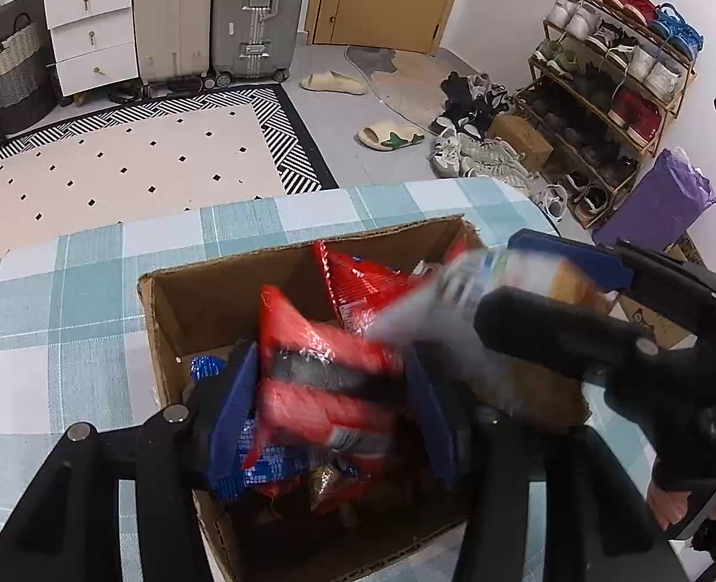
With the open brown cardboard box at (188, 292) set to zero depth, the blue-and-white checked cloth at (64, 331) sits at 3.2 cm.
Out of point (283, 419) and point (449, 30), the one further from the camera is point (449, 30).
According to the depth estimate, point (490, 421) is 7.5 cm from the camera.
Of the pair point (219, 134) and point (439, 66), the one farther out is point (439, 66).
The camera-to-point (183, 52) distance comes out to 104.4 cm.
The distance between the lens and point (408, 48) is 199.6 cm.
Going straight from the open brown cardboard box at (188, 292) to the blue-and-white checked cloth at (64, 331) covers 16.0 cm.
